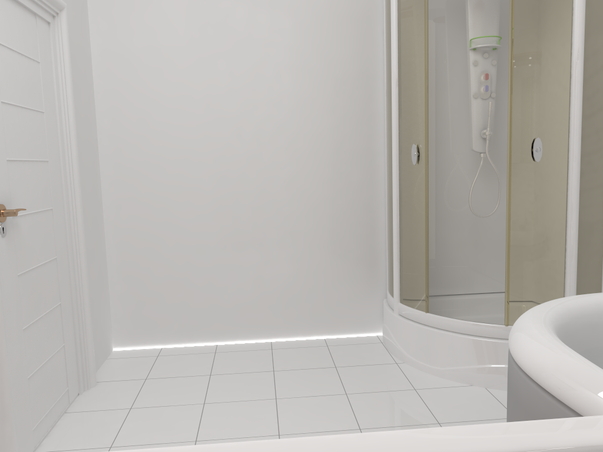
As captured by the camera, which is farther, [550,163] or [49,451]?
[550,163]

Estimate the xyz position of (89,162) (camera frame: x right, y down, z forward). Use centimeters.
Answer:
(-116, -35, 286)

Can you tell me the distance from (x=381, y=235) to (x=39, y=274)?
6.29 ft

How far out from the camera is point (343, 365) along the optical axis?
111 inches

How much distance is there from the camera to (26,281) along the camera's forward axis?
203cm

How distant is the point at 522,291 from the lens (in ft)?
7.93

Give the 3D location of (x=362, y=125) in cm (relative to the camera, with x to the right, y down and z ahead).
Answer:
(37, -61, 315)

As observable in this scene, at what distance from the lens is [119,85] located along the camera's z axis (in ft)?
9.85

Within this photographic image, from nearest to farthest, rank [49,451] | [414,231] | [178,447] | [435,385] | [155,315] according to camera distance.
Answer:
[178,447]
[49,451]
[435,385]
[414,231]
[155,315]

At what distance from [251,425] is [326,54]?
2.09 meters

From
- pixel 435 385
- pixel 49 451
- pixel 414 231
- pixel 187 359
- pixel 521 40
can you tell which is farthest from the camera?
pixel 187 359

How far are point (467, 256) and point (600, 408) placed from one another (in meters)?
2.30

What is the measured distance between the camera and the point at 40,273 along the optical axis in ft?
7.11

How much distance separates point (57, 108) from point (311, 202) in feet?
4.82

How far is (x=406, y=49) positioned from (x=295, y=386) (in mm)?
1786

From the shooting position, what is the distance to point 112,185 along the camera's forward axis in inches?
121

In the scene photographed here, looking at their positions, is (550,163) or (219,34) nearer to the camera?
(550,163)

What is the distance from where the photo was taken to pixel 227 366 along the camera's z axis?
2.86 meters

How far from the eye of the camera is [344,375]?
2688mm

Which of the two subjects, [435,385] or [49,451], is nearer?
[49,451]

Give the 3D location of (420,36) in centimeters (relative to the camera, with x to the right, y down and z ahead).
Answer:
(58, -93, 257)

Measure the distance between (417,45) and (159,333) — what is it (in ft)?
7.22

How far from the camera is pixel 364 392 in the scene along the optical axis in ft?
8.16
